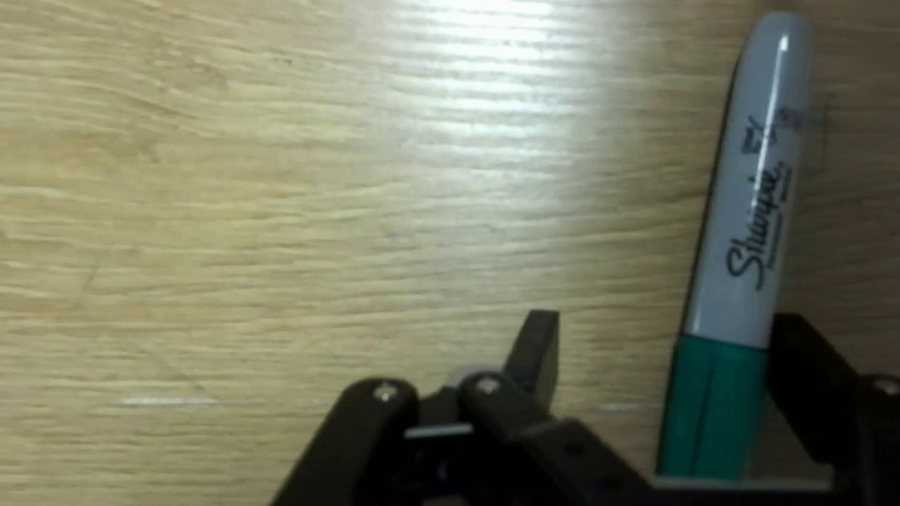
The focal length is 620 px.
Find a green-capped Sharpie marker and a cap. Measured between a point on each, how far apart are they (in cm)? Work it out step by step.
Green-capped Sharpie marker: pixel (739, 247), depth ≈ 16.8 cm
Cap: pixel (716, 406), depth ≈ 16.8 cm
Difference in the image plane ≈ 4.3 cm
Depth difference = 16.8 - 16.8 = 0.0 cm
Straight-line distance = √(difference in the image plane² + depth difference²) = √(4.3² + 0.0²) = 4.3 cm
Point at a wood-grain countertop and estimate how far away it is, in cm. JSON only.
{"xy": [240, 208], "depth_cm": 17.1}
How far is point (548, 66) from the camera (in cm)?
17.7
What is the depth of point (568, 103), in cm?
17.7
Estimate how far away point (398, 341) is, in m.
0.17
